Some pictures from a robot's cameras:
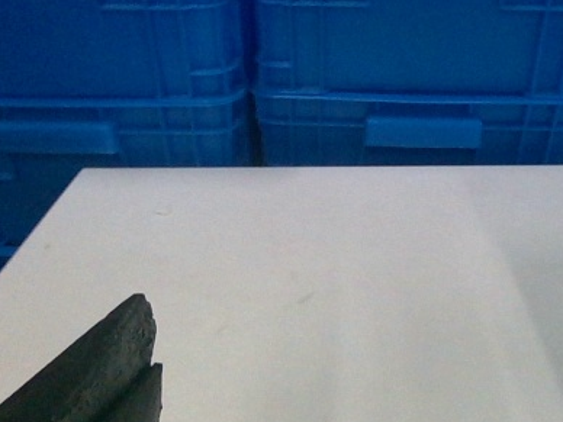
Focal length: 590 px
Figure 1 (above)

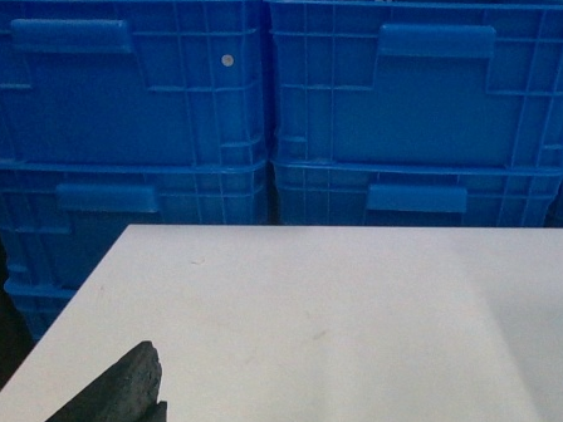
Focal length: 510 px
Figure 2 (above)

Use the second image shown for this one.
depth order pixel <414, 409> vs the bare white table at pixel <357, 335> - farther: the bare white table at pixel <357, 335>
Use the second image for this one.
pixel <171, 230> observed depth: 53.4 cm
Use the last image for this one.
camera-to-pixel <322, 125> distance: 52.5 cm
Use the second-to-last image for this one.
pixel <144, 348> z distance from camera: 9.9 cm
